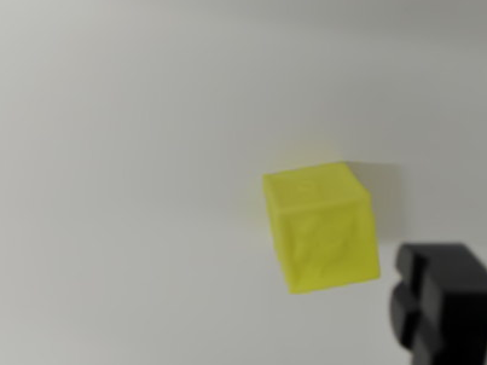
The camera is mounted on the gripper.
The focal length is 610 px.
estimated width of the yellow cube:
5.6cm.
